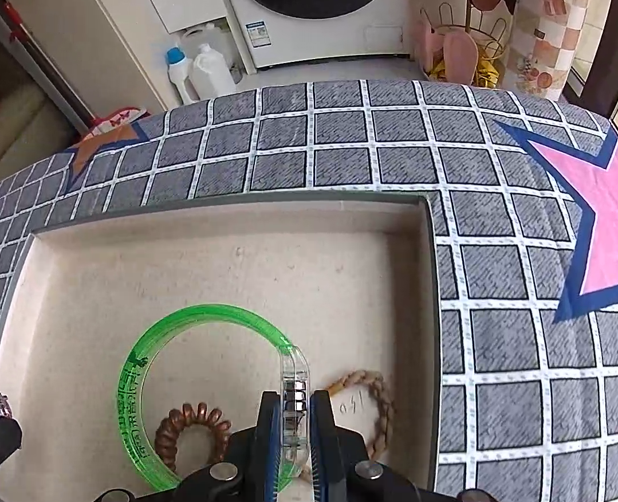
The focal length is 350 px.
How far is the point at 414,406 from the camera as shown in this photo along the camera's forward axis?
146 mm

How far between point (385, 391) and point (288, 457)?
62 millimetres

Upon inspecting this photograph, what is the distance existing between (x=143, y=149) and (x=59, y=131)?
114.9cm

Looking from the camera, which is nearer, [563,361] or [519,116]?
[563,361]

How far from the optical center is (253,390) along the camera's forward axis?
0.544 feet

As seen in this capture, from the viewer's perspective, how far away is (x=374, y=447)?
0.458 feet

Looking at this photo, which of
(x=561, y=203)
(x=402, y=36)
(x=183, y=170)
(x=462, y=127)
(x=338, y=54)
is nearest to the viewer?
(x=561, y=203)

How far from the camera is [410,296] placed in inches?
6.95

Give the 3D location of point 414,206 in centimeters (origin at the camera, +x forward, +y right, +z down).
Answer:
(17.4, 5.4, -2.4)

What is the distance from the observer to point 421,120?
242mm

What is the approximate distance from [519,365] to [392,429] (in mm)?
75

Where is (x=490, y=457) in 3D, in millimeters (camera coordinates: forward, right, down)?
(133, 91, 95)

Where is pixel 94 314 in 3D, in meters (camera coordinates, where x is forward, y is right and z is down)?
(0.207, -0.147, 0.038)

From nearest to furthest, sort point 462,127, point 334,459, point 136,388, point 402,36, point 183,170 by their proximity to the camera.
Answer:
point 334,459
point 136,388
point 462,127
point 183,170
point 402,36

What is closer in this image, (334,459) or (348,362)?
(334,459)

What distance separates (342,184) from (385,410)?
139 millimetres

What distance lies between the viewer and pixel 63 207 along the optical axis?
0.28 m

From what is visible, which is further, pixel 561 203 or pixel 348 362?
pixel 561 203

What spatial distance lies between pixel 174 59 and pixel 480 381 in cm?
129.0

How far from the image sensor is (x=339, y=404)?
0.16 m

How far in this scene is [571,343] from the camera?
15.1 cm

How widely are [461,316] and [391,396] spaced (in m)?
0.06

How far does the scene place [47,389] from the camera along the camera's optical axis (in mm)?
186
